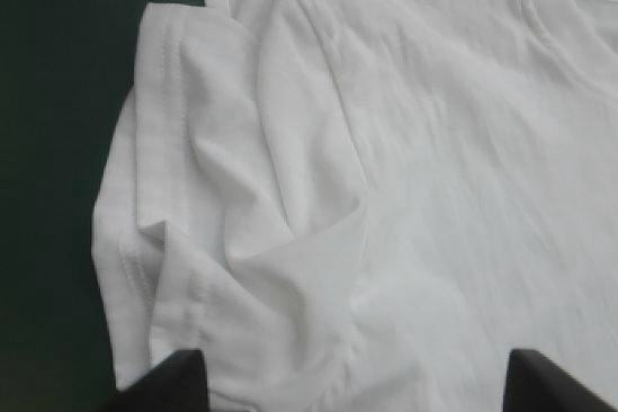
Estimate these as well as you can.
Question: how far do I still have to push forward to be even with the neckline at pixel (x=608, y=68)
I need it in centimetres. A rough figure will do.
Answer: ~19 cm

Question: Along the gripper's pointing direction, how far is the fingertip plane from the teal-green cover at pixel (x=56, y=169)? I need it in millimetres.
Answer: ~122 mm

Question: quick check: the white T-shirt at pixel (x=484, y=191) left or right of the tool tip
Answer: right

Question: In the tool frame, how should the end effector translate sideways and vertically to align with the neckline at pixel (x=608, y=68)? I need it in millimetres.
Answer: right by 124 mm; up by 54 mm

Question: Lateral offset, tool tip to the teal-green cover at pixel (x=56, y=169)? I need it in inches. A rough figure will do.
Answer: left by 5 in

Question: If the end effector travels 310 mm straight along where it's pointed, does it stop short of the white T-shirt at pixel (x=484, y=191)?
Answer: no

